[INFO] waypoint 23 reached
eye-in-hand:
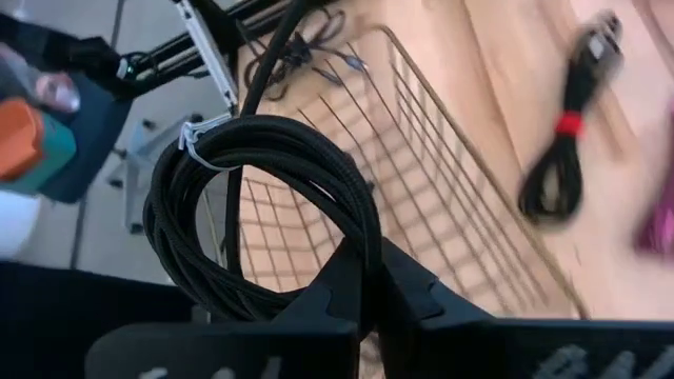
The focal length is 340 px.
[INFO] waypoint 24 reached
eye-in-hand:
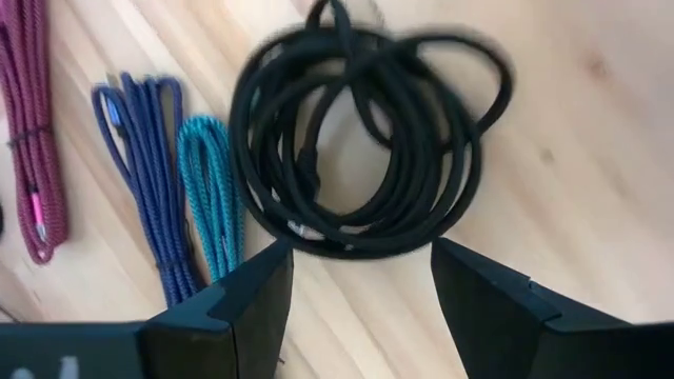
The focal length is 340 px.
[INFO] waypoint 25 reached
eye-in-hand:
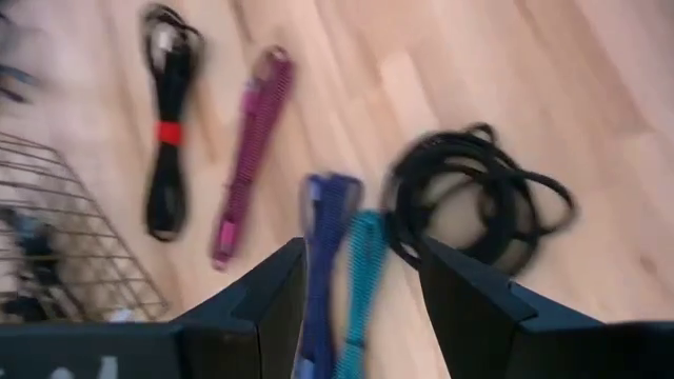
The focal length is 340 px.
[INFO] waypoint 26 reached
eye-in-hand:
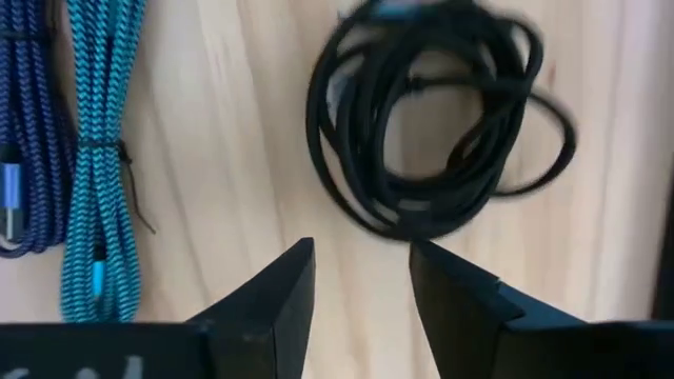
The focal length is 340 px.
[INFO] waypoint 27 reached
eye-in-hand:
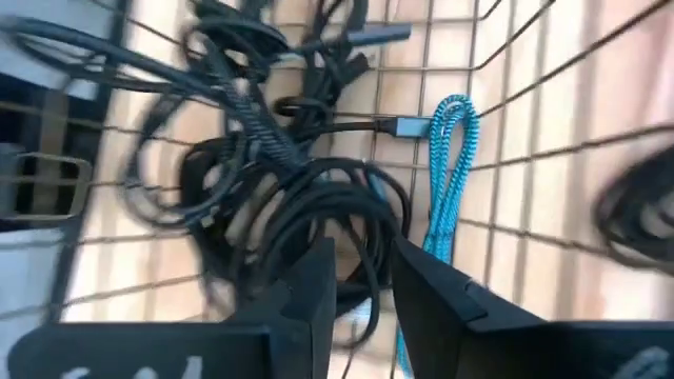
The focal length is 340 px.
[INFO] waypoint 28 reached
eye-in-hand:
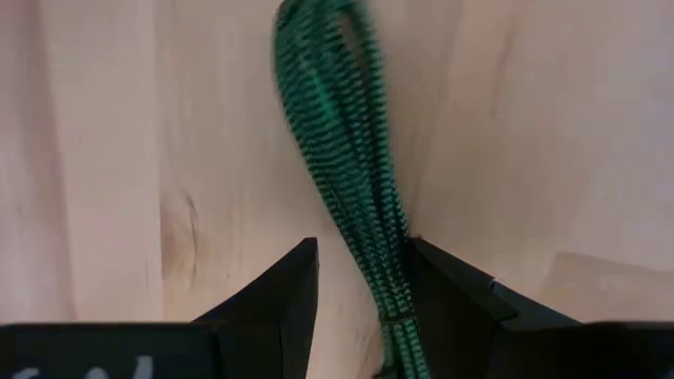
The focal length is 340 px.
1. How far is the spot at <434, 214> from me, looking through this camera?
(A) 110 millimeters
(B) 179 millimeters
A
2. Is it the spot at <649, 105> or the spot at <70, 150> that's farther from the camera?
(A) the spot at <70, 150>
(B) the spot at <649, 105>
A
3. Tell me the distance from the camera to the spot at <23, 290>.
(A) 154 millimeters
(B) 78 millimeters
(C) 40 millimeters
A
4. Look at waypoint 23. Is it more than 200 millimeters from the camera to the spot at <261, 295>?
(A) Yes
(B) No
B
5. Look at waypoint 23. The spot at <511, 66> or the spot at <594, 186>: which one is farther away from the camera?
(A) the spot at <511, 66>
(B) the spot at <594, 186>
A
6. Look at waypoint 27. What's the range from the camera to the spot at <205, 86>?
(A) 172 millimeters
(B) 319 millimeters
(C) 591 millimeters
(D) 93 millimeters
A
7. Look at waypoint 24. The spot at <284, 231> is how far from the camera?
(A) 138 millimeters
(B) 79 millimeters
A
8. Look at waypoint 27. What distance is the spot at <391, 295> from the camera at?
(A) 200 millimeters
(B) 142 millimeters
A
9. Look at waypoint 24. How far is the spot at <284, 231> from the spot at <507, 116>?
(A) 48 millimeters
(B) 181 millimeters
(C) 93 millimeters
C
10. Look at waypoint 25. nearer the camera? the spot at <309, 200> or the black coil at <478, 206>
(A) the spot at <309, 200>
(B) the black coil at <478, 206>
B
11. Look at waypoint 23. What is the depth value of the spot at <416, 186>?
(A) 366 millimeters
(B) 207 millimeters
A
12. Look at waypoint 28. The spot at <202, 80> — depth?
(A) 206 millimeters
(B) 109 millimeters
B
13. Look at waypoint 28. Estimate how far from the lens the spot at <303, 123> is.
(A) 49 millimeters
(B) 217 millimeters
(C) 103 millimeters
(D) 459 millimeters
C
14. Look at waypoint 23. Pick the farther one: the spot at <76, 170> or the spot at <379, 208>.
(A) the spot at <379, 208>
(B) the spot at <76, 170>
B
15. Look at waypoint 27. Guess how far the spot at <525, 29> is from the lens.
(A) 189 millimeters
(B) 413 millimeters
A
